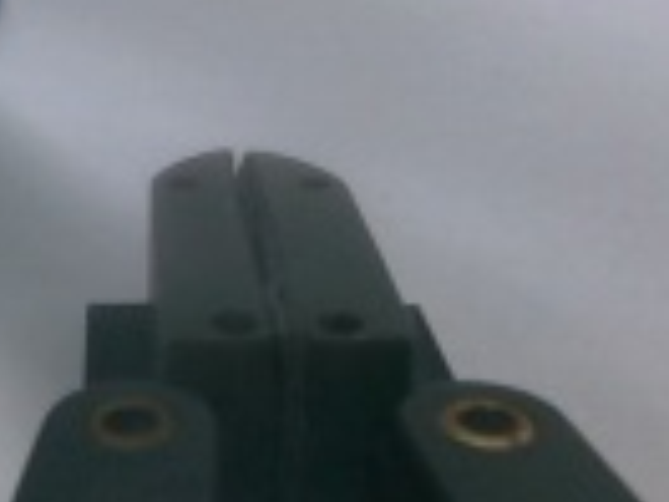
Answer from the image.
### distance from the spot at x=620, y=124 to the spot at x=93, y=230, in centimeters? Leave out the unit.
7

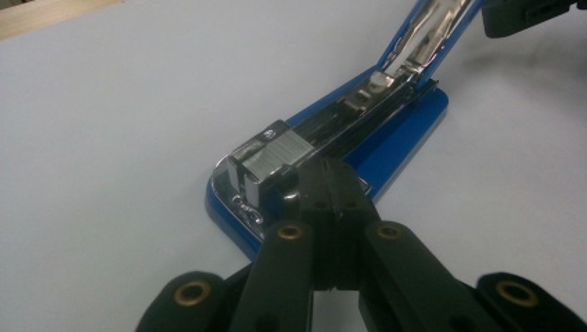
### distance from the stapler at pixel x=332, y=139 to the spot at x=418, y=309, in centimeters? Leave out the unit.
6

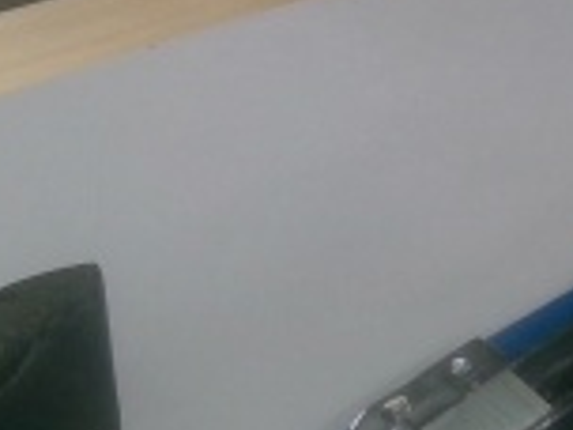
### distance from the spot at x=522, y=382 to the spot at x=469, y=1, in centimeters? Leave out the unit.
23

